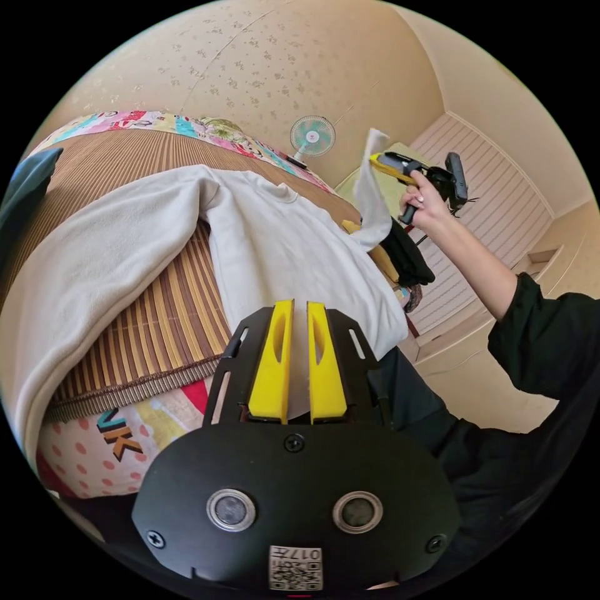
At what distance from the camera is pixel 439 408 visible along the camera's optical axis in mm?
337

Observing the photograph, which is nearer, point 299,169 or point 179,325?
point 179,325

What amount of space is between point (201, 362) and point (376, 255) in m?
0.771

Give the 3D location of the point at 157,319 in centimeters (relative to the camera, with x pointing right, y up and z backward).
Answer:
(-11.6, -1.1, -11.3)

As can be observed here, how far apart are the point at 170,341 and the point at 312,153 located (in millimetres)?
1750

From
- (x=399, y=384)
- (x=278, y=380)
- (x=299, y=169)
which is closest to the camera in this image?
(x=278, y=380)

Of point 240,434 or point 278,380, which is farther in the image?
point 278,380

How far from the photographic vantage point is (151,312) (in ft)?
0.366

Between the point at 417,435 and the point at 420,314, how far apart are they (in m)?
2.598

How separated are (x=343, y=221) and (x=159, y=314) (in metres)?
0.841

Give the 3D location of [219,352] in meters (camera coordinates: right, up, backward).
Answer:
(-0.067, -0.038, -0.130)

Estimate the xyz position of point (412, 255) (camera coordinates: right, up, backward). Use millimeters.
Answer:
(484, 221, -666)

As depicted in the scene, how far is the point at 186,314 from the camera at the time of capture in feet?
0.430

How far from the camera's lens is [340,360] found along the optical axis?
0.268ft

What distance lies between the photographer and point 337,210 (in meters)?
0.878

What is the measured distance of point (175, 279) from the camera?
14.2 centimetres

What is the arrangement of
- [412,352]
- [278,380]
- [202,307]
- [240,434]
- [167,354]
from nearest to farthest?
[240,434] < [278,380] < [167,354] < [202,307] < [412,352]

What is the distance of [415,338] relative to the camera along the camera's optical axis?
2565 millimetres

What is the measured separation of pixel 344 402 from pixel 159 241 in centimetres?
19.6

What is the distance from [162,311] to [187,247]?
0.090m

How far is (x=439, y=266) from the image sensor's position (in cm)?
199.1

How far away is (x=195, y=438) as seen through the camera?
43 millimetres

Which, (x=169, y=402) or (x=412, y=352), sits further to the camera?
(x=412, y=352)
